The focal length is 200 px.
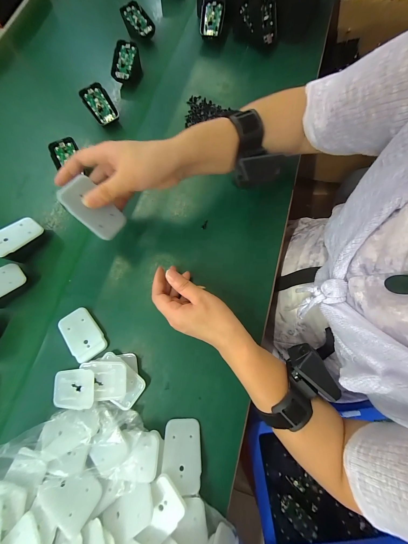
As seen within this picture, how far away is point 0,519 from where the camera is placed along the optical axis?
0.707 feet

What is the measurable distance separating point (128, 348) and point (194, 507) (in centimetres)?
19.0

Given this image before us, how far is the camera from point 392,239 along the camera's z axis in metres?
0.180

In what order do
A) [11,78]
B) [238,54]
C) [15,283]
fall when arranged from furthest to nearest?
1. [11,78]
2. [238,54]
3. [15,283]

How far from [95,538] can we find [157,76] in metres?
0.707

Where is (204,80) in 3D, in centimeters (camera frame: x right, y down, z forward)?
(0.1, -38.0, 40.5)

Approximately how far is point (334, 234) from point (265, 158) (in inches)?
5.18

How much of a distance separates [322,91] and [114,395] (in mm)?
432

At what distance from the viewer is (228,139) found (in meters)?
0.242

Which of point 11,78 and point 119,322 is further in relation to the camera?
point 11,78

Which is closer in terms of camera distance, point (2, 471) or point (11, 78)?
point (2, 471)

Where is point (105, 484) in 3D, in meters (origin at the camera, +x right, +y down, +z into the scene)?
(-0.112, 0.241, 0.232)

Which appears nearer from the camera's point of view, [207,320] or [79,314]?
[207,320]

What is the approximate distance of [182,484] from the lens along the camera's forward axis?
0.229 meters

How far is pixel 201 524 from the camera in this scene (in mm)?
221

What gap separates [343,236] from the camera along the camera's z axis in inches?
9.32

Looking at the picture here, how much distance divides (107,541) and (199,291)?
26.6cm

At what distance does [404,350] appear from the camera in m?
0.156

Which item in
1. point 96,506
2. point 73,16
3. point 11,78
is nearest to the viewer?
point 96,506

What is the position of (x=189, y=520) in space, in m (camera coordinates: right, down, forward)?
(-0.016, 0.266, 0.218)

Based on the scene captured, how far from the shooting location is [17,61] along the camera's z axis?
1.582 ft

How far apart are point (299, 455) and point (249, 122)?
0.388 m

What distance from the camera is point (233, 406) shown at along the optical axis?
0.889ft
